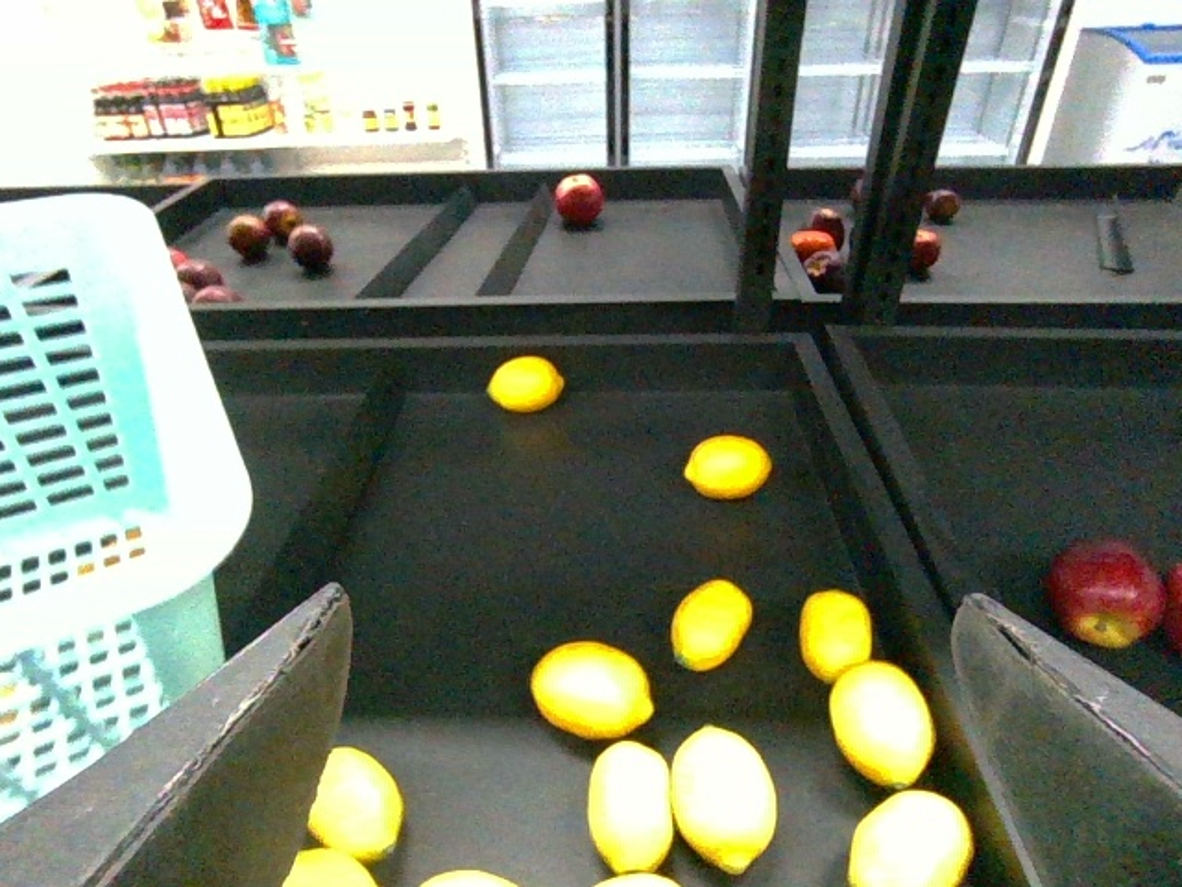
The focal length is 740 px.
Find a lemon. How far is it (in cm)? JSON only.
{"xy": [880, 716], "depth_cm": 49.8}
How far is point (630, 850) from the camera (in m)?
0.45
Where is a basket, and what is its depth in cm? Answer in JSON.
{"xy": [124, 485], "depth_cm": 50.3}
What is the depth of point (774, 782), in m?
0.51
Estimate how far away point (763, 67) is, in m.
0.77
